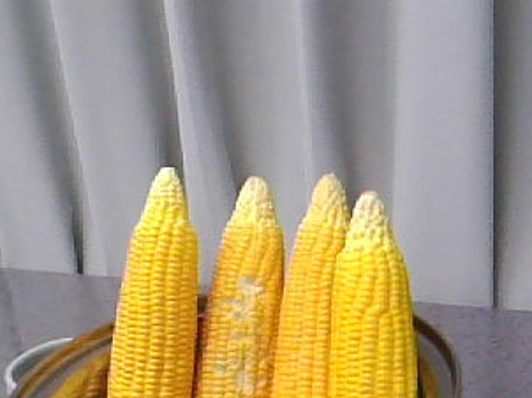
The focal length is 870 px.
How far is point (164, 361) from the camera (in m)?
0.49
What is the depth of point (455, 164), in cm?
76.9
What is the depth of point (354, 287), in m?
0.46
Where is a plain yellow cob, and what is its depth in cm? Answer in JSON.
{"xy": [157, 307], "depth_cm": 49.1}
